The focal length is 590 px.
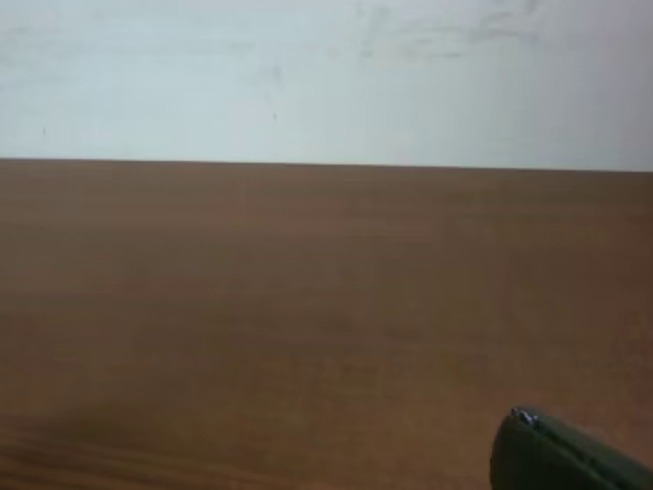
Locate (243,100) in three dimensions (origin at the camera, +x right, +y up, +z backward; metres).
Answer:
(-0.087, 0.150, -0.599)

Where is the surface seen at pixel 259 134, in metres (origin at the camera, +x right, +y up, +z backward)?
(-0.073, 0.117, -0.619)

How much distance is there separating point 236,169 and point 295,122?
8.0cm

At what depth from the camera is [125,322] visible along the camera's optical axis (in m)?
0.392

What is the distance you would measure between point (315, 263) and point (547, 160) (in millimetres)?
294

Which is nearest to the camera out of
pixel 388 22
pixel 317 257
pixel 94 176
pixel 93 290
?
pixel 93 290

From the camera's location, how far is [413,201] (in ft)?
1.847

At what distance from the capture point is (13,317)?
390 millimetres

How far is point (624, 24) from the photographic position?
1.836 feet

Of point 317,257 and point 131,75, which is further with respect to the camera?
point 131,75

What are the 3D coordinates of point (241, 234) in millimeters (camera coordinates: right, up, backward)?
(-74, 9, -501)

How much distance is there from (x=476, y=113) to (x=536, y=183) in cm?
8.8

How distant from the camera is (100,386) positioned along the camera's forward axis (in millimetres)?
340

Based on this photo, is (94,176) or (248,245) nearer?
(248,245)

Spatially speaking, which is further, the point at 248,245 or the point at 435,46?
the point at 435,46

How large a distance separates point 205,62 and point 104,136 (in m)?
0.147

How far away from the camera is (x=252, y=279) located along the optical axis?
0.444 m

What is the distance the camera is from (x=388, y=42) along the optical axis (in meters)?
0.569

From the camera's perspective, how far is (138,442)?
307mm

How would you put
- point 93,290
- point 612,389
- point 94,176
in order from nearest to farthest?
1. point 612,389
2. point 93,290
3. point 94,176

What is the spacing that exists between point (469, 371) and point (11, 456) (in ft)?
0.862

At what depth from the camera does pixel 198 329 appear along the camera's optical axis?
0.390 metres

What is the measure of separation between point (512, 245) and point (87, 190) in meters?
0.398
